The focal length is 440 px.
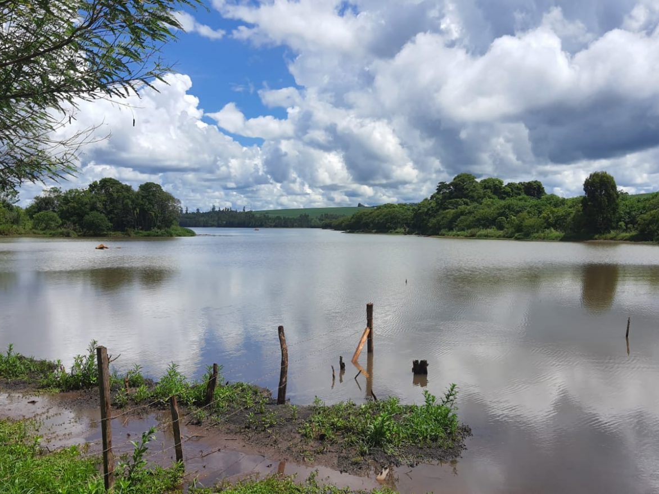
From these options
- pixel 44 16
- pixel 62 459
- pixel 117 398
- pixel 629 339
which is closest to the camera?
pixel 44 16

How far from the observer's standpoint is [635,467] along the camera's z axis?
828 cm

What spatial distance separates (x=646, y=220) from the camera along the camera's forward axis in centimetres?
7171

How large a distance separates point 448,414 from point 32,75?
30.5 feet

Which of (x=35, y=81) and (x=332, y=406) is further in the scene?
(x=332, y=406)

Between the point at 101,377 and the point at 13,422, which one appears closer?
the point at 101,377

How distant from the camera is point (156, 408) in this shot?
32.2 feet

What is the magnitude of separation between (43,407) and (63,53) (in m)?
7.96

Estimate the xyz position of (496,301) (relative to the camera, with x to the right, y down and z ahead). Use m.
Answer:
(9.54, 3.12, 24.98)

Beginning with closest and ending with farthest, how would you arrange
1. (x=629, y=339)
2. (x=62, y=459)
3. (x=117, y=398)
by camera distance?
(x=62, y=459) < (x=117, y=398) < (x=629, y=339)

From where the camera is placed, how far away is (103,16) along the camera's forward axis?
502cm

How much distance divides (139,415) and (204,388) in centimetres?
143

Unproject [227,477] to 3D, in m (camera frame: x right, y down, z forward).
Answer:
(-1.67, 3.77, 7.19)

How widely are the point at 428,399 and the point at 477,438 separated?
4.02ft

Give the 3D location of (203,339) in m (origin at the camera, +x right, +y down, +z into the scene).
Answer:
(-4.89, 3.57, 17.04)

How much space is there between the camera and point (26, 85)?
566 centimetres

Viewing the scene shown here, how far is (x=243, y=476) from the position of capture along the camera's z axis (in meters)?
7.21

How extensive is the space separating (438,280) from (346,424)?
26.1m

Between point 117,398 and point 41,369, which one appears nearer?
point 117,398

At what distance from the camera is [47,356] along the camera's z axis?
48.7ft

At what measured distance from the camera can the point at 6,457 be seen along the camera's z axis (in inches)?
261

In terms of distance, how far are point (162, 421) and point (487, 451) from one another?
6.67 metres

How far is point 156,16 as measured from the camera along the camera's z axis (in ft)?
16.9
